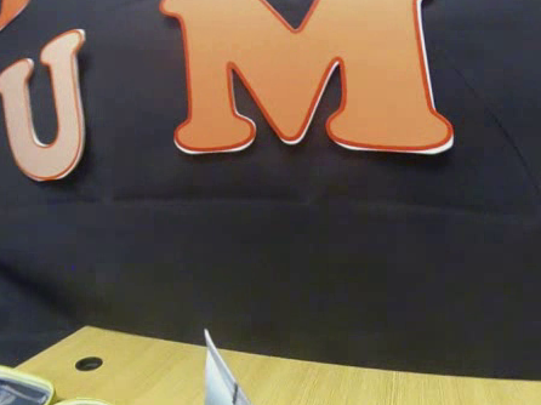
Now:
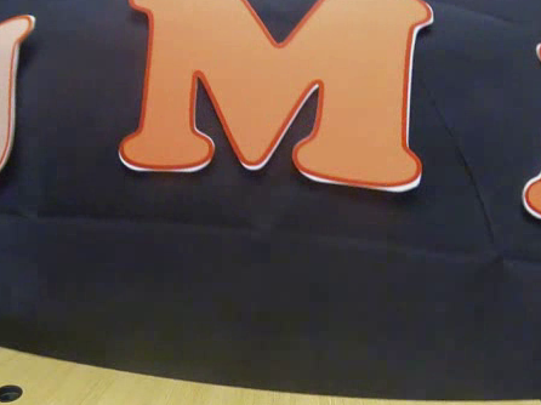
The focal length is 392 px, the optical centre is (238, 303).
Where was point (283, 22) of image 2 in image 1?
[295, 10]
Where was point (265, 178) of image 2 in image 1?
[305, 152]
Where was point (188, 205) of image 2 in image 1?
[240, 182]
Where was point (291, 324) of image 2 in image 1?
[349, 293]
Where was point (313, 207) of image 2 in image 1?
[355, 176]
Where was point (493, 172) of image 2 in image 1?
[529, 130]
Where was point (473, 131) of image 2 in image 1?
[498, 88]
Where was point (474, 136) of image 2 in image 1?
[501, 93]
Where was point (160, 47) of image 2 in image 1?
[194, 45]
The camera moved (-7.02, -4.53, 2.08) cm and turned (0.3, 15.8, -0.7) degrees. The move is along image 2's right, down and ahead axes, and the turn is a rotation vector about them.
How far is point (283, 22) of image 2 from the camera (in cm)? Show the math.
In image 1: (295, 10)
Lens distortion: too large to triangulate
Depth ≈ 33.2 cm
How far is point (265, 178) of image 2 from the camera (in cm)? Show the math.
In image 1: (305, 152)
Lens distortion: too large to triangulate
Depth ≈ 43.6 cm
